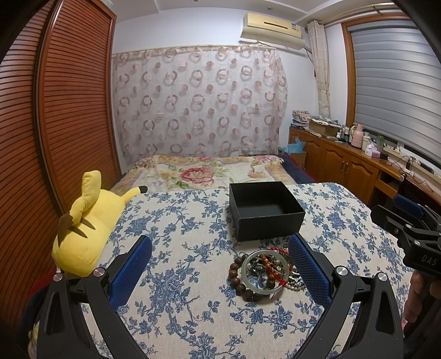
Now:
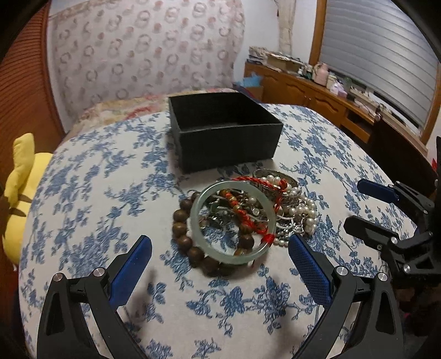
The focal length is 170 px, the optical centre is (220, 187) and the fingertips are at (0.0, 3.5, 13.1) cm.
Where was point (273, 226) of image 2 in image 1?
[287, 277]
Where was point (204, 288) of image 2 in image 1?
[242, 307]
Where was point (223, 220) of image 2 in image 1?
[259, 272]
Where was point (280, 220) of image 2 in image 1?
[293, 274]
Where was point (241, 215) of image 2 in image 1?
[270, 269]
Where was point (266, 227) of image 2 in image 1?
[283, 277]
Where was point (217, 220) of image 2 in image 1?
[255, 271]
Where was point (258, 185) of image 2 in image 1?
[283, 253]
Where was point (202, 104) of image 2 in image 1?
[253, 191]
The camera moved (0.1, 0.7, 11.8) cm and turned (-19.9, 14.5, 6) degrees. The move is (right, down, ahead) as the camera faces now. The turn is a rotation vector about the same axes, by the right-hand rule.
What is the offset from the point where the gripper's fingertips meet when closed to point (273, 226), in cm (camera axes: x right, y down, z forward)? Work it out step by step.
In image 1: (287, 277)
Lens distortion: too large to triangulate
Depth by eye ≈ 13.6 cm
Right of the camera ≈ 4.5 cm
Down from the camera ≈ 3.3 cm
Offset = (right, down, depth) - fingertips = (4.5, 3.3, 13.6) - (0.0, 3.5, 13.1) = (4.5, -0.2, 0.5) cm
Between the fingers? maybe
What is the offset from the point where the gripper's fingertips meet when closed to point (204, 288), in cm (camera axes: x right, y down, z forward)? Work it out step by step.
In image 1: (242, 307)
Lens distortion: too large to triangulate
Depth by eye ≈ 11.8 cm
Right of the camera ≈ -1.2 cm
Down from the camera ≈ 8.0 cm
Offset = (right, down, depth) - fingertips = (-1.2, 8.0, 11.8) - (0.0, 3.5, 13.1) = (-1.2, 4.5, -1.3) cm
Between the fingers? no
